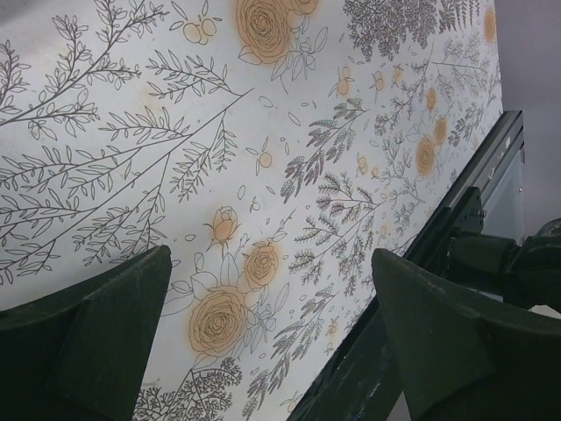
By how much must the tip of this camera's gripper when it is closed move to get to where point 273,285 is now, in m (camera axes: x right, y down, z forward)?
(0.001, 0.028, 0.072)

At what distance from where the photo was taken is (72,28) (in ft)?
0.438

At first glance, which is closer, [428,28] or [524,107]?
[428,28]

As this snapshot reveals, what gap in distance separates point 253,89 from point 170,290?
0.389 ft

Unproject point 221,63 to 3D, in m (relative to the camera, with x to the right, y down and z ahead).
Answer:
(-0.027, -0.078, 0.179)

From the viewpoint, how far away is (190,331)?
18.5cm

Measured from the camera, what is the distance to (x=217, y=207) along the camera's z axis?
187mm

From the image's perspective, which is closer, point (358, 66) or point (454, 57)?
point (358, 66)

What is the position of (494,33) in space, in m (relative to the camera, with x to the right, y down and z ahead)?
(0.278, -0.226, 0.426)

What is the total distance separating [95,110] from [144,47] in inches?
1.44

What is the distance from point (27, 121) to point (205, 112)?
7.7cm

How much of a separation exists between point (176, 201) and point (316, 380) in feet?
0.613

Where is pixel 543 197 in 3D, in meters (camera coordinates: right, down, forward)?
(0.455, -0.027, 0.574)

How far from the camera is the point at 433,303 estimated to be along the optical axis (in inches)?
3.63

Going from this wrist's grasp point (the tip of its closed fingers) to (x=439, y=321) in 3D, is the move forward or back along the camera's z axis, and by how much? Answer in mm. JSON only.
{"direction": "back", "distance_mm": 61}

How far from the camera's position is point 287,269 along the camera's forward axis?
9.01 inches

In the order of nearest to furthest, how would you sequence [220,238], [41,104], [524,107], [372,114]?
[41,104], [220,238], [372,114], [524,107]

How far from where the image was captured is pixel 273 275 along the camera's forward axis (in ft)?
0.724

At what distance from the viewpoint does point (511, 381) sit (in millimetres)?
62

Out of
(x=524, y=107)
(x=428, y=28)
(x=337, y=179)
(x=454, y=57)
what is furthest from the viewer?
(x=524, y=107)

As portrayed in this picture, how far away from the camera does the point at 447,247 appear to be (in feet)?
1.246

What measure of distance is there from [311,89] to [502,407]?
0.650 feet

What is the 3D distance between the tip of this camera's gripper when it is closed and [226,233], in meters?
0.051

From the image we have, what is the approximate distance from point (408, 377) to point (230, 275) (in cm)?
11.4

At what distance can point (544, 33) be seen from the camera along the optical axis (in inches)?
17.11

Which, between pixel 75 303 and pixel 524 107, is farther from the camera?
pixel 524 107

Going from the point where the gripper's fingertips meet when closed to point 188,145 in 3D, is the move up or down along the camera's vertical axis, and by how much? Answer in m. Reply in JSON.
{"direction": "up", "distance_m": 0.052}
